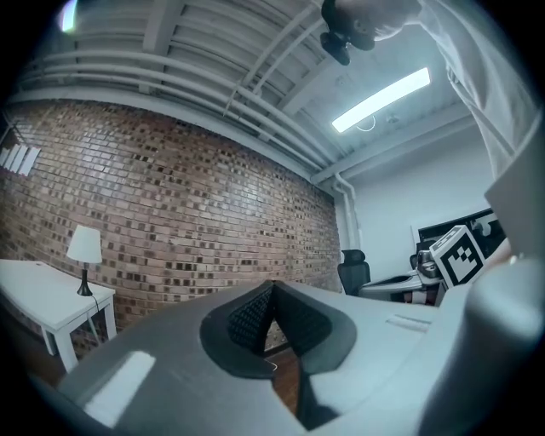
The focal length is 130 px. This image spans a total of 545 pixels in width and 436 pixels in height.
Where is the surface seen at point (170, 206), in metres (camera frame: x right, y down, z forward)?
(-0.778, -0.081, 0.841)

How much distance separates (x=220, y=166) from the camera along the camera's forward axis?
3.920ft

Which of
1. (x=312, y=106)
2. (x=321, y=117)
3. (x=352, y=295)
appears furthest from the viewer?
(x=321, y=117)

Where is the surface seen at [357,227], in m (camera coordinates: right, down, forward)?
(1.426, 0.182, 1.902)

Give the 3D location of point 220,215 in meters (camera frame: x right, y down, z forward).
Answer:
(-0.445, -0.009, 1.086)

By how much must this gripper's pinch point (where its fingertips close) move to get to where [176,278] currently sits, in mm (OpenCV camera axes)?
(-691, 388, 639)

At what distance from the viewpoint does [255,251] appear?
1.203 m

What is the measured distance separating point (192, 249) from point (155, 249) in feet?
0.907

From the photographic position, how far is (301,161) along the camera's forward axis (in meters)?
2.130

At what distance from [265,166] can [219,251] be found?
3.811 feet

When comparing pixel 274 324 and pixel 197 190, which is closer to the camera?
pixel 197 190

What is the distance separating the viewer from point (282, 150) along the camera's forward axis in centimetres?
189.5

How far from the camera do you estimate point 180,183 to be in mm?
919

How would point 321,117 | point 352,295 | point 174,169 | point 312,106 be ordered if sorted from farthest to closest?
point 321,117 > point 312,106 > point 352,295 > point 174,169

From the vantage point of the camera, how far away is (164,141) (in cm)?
87.6

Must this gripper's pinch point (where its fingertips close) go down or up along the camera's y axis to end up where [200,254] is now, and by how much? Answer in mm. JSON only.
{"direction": "down", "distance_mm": 237}

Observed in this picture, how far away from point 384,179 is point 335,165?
991 millimetres

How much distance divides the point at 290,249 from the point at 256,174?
38.52 inches

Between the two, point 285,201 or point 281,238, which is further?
point 285,201

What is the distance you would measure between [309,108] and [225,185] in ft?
5.309

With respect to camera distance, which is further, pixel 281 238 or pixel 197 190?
pixel 281 238

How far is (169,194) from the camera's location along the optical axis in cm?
85.2

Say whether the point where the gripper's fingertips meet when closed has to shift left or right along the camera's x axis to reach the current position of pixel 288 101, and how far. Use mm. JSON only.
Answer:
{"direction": "right", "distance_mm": 183}

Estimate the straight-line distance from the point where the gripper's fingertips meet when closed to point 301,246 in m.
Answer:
1.608

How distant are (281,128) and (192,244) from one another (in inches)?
61.38

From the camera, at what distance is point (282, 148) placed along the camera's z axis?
1.870 metres

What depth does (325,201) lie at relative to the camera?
2.390 meters
